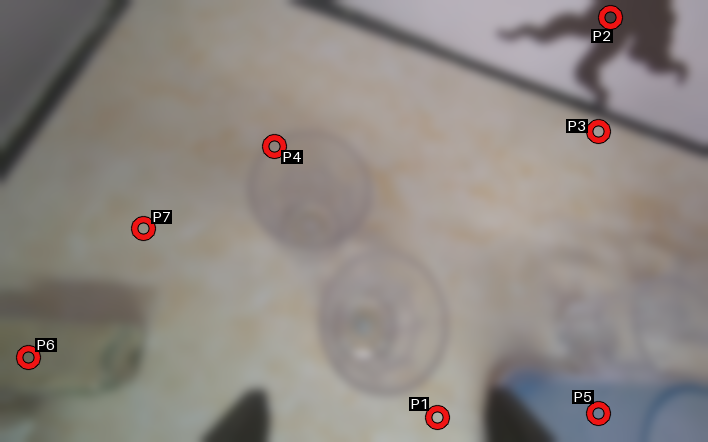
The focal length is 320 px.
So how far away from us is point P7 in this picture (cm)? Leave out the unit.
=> 28.7
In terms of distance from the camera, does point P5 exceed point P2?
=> No.
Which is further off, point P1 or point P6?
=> point P1
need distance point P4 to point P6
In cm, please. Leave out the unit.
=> 19.5
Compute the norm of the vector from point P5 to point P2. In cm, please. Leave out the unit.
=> 41.3
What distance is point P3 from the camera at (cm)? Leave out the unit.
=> 40.1
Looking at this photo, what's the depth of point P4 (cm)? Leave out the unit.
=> 22.9
